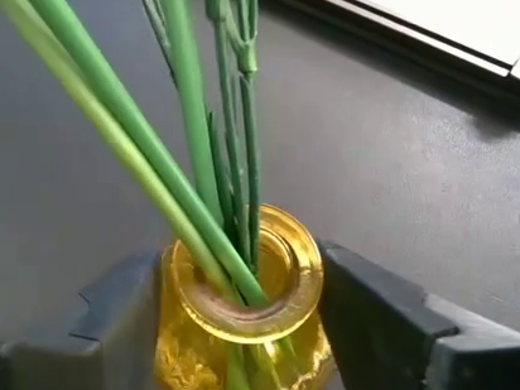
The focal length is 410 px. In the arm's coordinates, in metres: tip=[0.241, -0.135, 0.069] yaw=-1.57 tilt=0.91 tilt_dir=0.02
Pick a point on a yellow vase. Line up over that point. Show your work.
Yellow vase: pixel (273, 333)
Where the gripper would land: (248, 258)
Gap right in the picture: about 0.004 m
Gap up in the picture: about -0.021 m
Picture right, in the arm's axes = (cos(yaw), sin(yaw)) = (cos(-1.57), sin(-1.57)) = (0.001, -1.000)
Picture up, in the arm's axes = (-sin(yaw), cos(yaw)) = (1.000, 0.001)
Move = gap right * picture right + gap up * picture up = 0.004 * (0.001, -1.000) + (-0.021) * (1.000, 0.001) = (-0.021, -0.004) m
New position = tip + move = (0.241, -0.135) + (-0.021, -0.004) = (0.220, -0.139) m
Length of the move = sqrt((-0.021)^2 + (-0.004)^2) = 0.021 m
Lined up before moving (within 0.02 m)? 0.021 >= 0.02, so no
